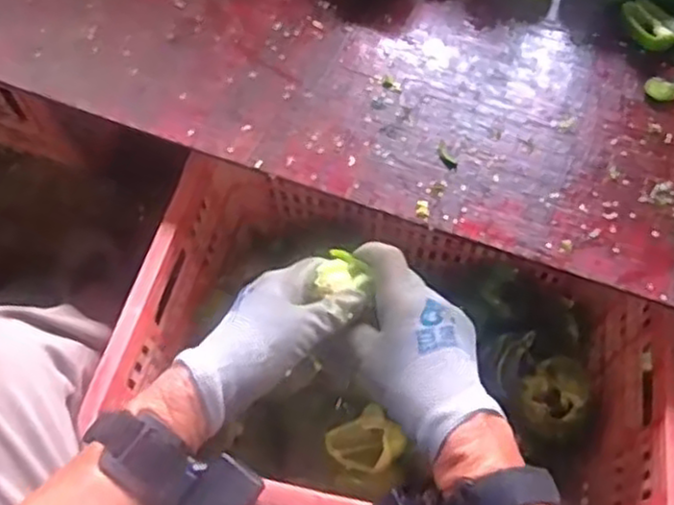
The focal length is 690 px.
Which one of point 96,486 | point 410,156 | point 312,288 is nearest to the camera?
point 96,486

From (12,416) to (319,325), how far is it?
0.196m

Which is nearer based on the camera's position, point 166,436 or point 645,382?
point 166,436

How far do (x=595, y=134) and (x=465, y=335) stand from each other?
1.029 ft

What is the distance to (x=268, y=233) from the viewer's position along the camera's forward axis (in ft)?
2.975

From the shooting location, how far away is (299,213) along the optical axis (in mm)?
873

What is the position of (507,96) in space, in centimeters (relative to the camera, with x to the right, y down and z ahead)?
(17.6, -16.2, 68.2)

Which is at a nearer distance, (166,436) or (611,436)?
(166,436)

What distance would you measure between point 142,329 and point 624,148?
1.609 feet

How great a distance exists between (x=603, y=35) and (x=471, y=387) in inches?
19.23

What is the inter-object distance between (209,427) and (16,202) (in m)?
0.767

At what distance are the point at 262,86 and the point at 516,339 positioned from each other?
42.2cm

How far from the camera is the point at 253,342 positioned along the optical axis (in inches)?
16.91

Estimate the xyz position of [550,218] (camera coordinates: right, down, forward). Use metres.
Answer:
(0.198, -0.032, 0.620)

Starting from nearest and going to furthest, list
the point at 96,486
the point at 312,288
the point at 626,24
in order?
the point at 96,486
the point at 312,288
the point at 626,24

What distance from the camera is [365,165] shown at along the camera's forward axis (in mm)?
643

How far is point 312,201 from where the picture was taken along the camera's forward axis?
33.17 inches

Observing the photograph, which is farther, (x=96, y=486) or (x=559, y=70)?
(x=559, y=70)

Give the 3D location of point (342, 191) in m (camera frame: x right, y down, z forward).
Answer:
(0.007, -0.057, 0.629)

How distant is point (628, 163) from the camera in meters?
0.647

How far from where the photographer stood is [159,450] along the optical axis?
404 mm

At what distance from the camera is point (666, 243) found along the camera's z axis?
0.609m

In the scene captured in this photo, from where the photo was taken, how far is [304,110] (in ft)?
2.202
